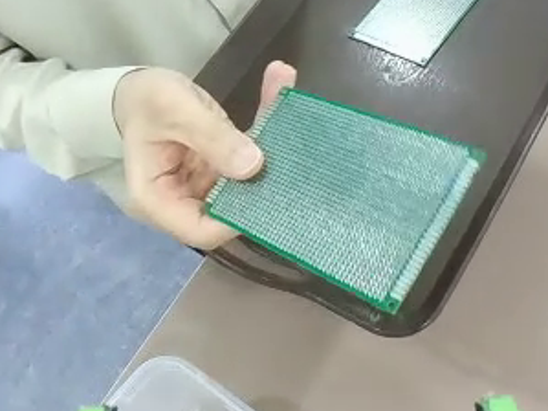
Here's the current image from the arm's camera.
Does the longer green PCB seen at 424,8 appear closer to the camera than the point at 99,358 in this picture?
yes
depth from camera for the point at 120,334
The range from the camera to the point at 120,334 is 168.2 centimetres.
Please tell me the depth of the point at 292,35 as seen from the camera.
The point at 292,35 appears at a camera distance of 62.1 centimetres.
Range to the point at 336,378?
Measured from the camera, the point at 336,378 is 60.8 centimetres away.
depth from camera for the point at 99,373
The point at 99,373 has a depth from the camera of 164.7 centimetres.
